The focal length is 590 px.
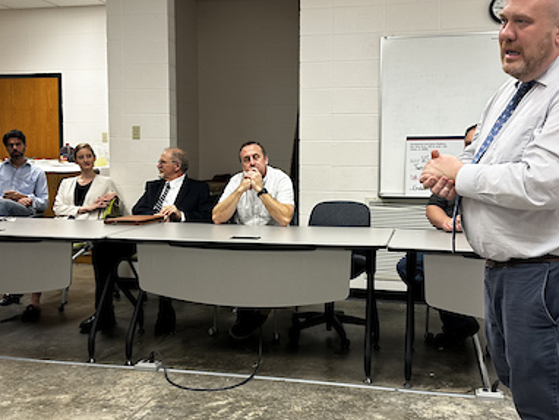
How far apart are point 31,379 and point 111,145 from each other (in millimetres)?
2704

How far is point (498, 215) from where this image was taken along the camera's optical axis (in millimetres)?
1568

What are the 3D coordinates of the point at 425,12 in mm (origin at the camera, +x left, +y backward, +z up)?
(-1164, -4612, 1578)

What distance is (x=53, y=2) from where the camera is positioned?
6810 millimetres

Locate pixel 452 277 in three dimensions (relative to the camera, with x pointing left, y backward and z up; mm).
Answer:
(-837, -2816, -323)

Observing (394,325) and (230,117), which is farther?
(230,117)

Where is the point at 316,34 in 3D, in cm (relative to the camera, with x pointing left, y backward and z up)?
(-31, -485, 147)

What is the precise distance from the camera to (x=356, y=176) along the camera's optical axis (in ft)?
16.1

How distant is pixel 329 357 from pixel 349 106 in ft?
7.38

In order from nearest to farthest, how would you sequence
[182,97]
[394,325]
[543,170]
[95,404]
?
[543,170] < [95,404] < [394,325] < [182,97]

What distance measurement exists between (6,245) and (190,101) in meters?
3.98

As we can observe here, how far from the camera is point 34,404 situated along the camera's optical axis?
9.27 ft

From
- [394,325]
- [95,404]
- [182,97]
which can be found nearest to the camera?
[95,404]

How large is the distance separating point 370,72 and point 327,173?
91 cm

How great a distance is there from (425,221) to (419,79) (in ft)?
3.75

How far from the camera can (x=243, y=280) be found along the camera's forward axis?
3.04m

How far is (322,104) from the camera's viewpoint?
16.1 feet

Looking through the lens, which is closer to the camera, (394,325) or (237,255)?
(237,255)

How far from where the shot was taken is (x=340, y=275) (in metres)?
2.97

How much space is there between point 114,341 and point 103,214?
1.42 metres

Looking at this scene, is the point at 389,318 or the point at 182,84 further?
the point at 182,84

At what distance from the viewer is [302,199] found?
16.4ft

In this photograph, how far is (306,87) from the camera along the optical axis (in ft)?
16.1
